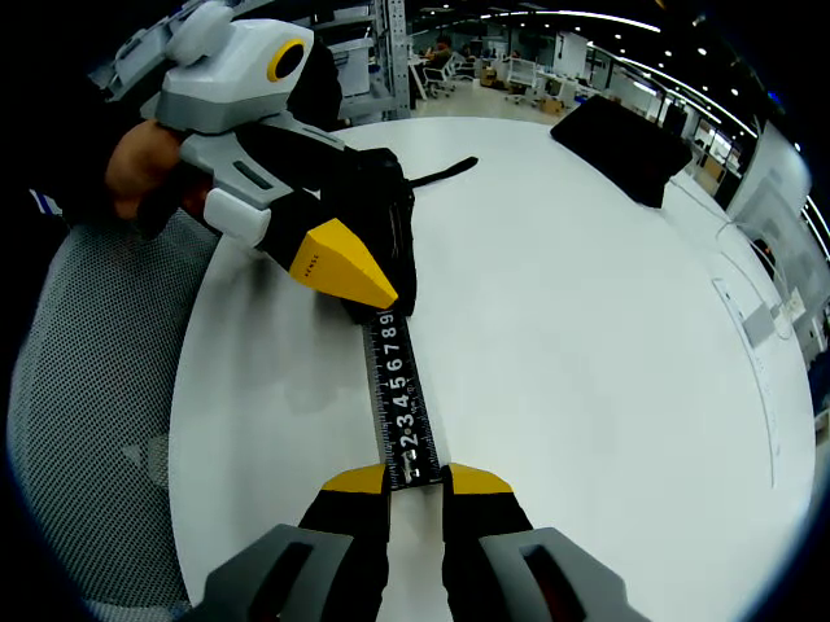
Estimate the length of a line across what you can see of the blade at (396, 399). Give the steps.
True span ≈ 2.0 cm
Edges: (378, 403), (421, 395)
Apparent span = √((421 - 378)² + (403 - 395)²) = 44 px
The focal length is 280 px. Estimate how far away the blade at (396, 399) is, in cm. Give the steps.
Distance = focal length × true span / apparent span = 280 × 2.0 / 44 = 12.7 cm
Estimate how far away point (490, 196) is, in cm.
23.6
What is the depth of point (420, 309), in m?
0.175
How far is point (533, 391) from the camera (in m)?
0.143
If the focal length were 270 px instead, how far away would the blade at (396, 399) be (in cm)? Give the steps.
Distance = focal length × true span / apparent span = 270 × 2.0 / 44 = 12.3 cm
